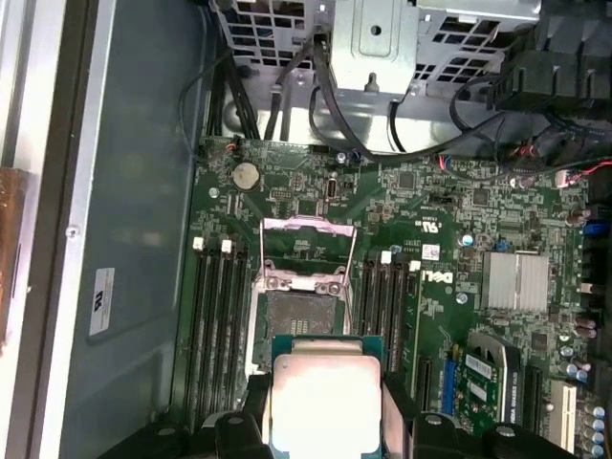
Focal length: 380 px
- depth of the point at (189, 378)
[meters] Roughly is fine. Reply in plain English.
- The z-distance from the camera to the point at (189, 378) is 0.28 m.
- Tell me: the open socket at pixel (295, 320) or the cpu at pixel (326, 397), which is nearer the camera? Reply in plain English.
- Out of the open socket at pixel (295, 320) and the cpu at pixel (326, 397), closest to the camera is the cpu.
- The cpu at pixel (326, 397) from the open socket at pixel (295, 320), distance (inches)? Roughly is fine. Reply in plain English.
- The Euclidean distance from the cpu at pixel (326, 397) to the open socket at pixel (295, 320) measures 5 in.
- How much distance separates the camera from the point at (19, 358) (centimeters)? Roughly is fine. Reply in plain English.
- The camera sees the point at (19, 358) at a depth of 14 cm.
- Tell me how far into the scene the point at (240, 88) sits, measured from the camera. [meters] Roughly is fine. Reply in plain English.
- Seen from the camera, the point at (240, 88) lies at a depth of 0.30 m.
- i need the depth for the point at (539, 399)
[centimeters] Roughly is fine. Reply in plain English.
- The depth of the point at (539, 399) is 27 cm.
